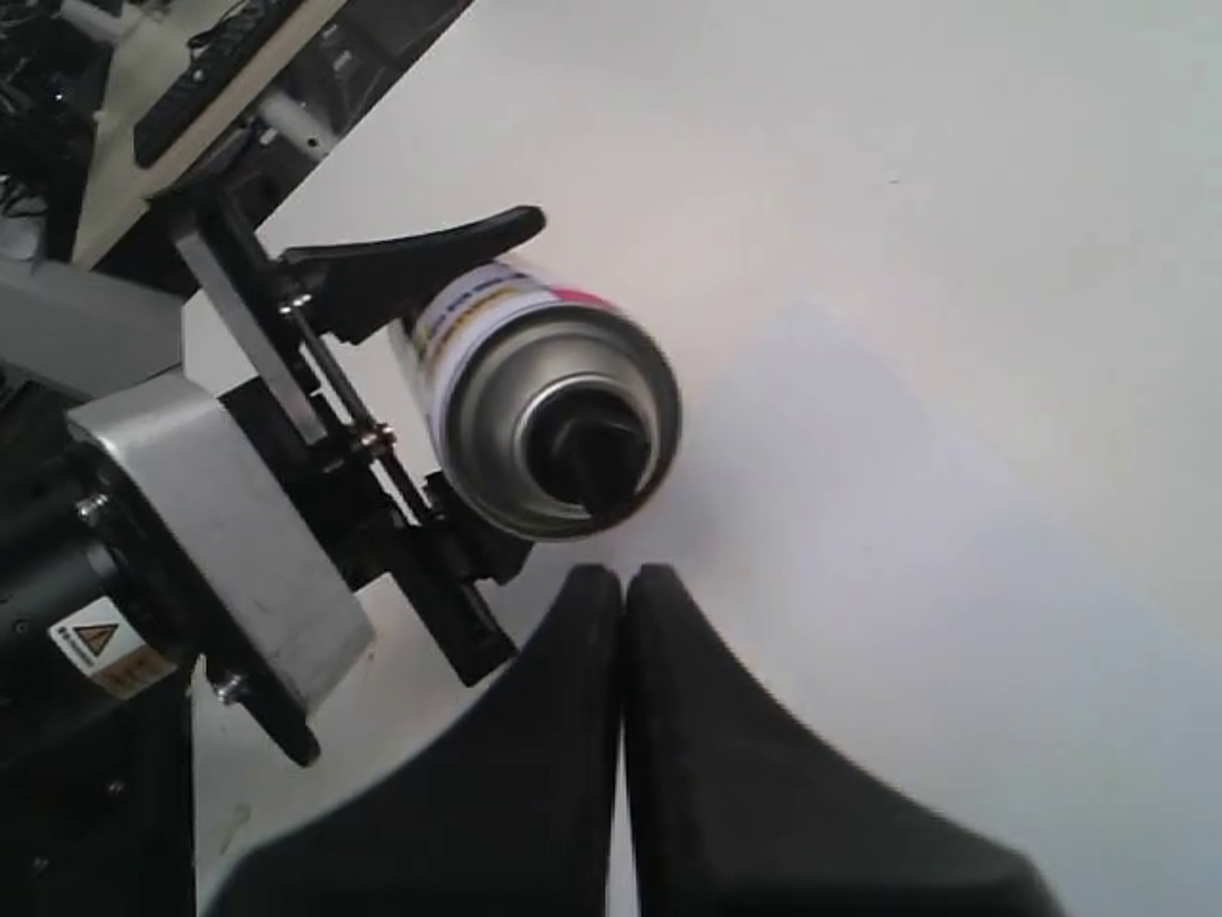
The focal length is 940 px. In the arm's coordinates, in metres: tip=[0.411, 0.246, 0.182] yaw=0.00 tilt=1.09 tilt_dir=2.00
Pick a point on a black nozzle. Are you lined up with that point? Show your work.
Black nozzle: pixel (587, 440)
Spot straight below the gripper: (1057, 877)
Gap right in the image ≈ -0.041 m
Gap up in the image ≈ 0.074 m
Image right, in the arm's axes = (cos(yaw), sin(yaw)) = (cos(0.00), sin(0.00)) = (1.000, 0.000)
Image up, in the arm's axes = (-sin(yaw), cos(yaw)) = (0.000, 1.000)
Move = gap right × image right + gap up × image up = -0.041 × (1.000, 0.000) + 0.074 × (0.000, 1.000) = (-0.041, 0.074) m
Goal = tip + move = (0.411, 0.246) + (-0.041, 0.074) = (0.370, 0.320) m
Distance to move = √((-0.041)² + 0.074²) = 0.085 m
Lined up (within 0.02 m)? 0.085 ≥ 0.02, so no
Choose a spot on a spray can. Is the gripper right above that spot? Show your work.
Spray can: pixel (545, 390)
Spot straight below the gripper: (1057, 877)
Gap right in the image ≈ -0.051 m
Gap up in the image ≈ 0.089 m
Image right, in the arm's axes = (cos(yaw), sin(yaw)) = (cos(0.00), sin(0.00)) = (1.000, 0.000)
Image up, in the arm's axes = (-sin(yaw), cos(yaw)) = (0.000, 1.000)
Move = gap right × image right + gap up × image up = -0.051 × (1.000, 0.000) + 0.089 × (0.000, 1.000) = (-0.051, 0.089) m
Goal = tip + move = (0.411, 0.246) + (-0.051, 0.089) = (0.360, 0.335) m
Distance to move = √((-0.051)² + 0.089²) = 0.103 m
Lined up (within 0.02 m)? 0.103 ≥ 0.02, so no
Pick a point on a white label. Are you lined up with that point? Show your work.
White label: pixel (96, 635)
Spot straight below the gripper: (1057, 877)
Gap right in the image ≈ -0.174 m
Gap up in the image ≈ 0.049 m
Image right, in the arm's axes = (cos(yaw), sin(yaw)) = (cos(0.00), sin(0.00)) = (1.000, 0.000)
Image up, in the arm's axes = (-sin(yaw), cos(yaw)) = (0.000, 1.000)
Move = gap right × image right + gap up × image up = -0.174 × (1.000, 0.000) + 0.049 × (0.000, 1.000) = (-0.174, 0.049) m
Goal = tip + move = (0.411, 0.246) + (-0.174, 0.049) = (0.237, 0.295) m
Distance to move = √((-0.174)² + 0.049²) = 0.181 m
Lined up (within 0.02 m)? 0.181 ≥ 0.02, so no
